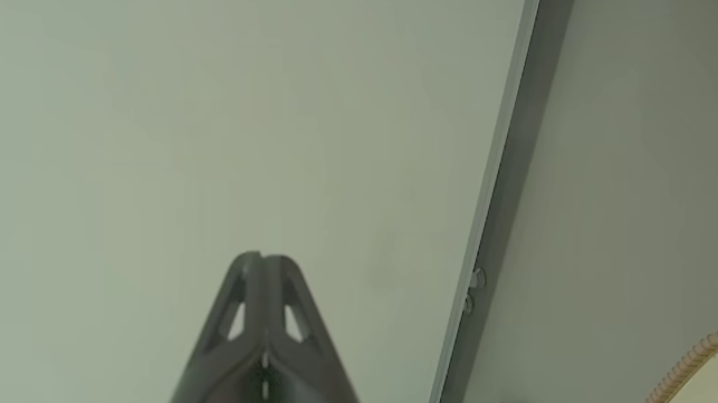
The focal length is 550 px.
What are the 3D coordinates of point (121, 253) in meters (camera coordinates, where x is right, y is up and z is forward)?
(-0.350, -0.078, 0.760)

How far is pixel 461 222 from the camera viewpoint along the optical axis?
2.890ft

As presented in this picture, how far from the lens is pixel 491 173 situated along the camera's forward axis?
2.809 feet

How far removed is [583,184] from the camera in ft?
2.537

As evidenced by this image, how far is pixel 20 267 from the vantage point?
2.377 feet

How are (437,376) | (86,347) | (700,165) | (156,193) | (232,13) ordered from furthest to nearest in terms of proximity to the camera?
1. (437,376)
2. (86,347)
3. (156,193)
4. (232,13)
5. (700,165)

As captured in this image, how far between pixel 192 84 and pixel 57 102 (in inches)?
6.98

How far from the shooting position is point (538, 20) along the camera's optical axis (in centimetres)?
83.0

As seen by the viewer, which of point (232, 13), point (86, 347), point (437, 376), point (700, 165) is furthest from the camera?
point (437, 376)

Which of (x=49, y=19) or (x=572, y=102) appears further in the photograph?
(x=572, y=102)

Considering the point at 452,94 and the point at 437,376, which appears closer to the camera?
the point at 452,94

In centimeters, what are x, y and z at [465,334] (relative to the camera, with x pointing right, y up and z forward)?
(19.2, -24.9, 107.1)

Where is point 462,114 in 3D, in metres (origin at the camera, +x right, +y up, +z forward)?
(0.138, 0.119, 0.803)

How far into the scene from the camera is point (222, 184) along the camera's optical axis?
0.757m

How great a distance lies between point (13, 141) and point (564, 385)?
2.676 feet

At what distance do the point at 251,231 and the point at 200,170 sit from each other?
12.3 centimetres

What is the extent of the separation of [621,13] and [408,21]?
24.1 cm

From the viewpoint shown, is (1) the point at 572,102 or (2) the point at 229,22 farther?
(1) the point at 572,102

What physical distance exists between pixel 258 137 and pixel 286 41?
0.131 metres

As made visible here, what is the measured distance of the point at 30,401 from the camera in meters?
0.826

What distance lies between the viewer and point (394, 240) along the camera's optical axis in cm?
86.6

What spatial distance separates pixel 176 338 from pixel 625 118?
688 millimetres

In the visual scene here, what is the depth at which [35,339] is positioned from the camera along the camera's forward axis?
2.562ft
